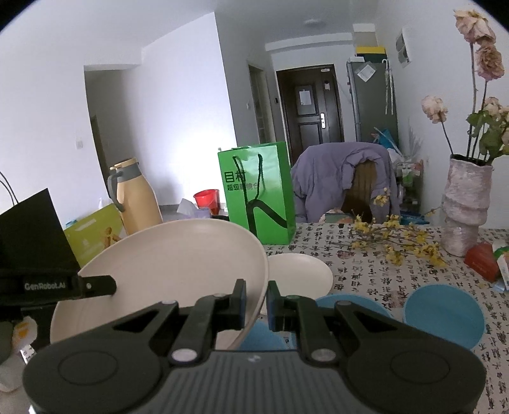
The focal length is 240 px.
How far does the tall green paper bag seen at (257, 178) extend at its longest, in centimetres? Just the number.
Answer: 28.4
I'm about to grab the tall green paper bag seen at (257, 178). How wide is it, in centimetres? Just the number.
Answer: 19.5
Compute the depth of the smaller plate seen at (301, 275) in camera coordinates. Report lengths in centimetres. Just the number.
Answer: 54.3
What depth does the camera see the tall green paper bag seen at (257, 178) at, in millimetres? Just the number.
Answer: 626
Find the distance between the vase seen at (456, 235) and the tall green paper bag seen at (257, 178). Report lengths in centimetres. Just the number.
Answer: 56.6
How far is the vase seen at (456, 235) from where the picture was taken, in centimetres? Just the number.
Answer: 44.4
